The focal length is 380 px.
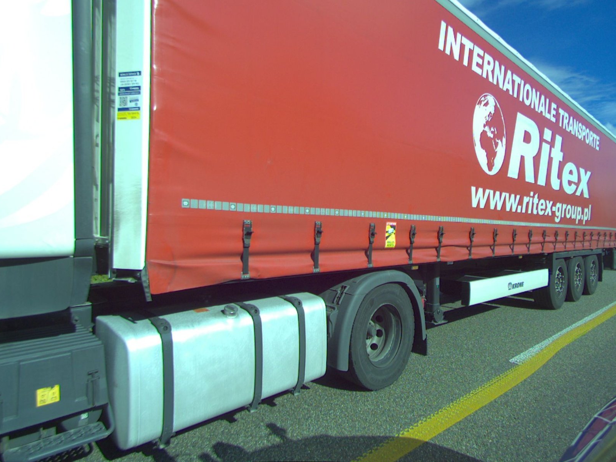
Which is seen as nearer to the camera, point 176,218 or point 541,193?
point 176,218

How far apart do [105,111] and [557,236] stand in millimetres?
7252

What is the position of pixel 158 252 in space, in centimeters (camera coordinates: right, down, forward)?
(-87, 12, 220)

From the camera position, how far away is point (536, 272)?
641 centimetres

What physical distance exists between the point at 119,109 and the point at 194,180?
54cm

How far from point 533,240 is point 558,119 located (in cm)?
250

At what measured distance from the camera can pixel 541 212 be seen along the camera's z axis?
6183mm

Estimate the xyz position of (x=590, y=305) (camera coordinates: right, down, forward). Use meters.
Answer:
(5.52, 1.40, 7.65)

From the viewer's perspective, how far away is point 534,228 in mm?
6102

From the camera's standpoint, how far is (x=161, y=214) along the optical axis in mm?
2202

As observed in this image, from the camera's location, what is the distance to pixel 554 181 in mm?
6703

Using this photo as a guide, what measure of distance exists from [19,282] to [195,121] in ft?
8.90

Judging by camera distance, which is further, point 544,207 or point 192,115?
point 544,207

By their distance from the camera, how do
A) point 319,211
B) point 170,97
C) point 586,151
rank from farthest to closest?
point 586,151 → point 319,211 → point 170,97

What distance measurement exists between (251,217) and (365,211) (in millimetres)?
951

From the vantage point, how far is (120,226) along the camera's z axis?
6.58 feet

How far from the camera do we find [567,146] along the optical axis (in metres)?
7.21

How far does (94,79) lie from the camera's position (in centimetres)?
194

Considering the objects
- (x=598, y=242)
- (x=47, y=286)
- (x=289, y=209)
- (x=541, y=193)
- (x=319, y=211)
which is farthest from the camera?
(x=598, y=242)

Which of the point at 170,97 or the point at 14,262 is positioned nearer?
the point at 14,262

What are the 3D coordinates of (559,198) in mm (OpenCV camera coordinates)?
(4446, -565, 6891)

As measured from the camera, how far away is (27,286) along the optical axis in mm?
3368

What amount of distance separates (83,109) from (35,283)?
8.15 ft
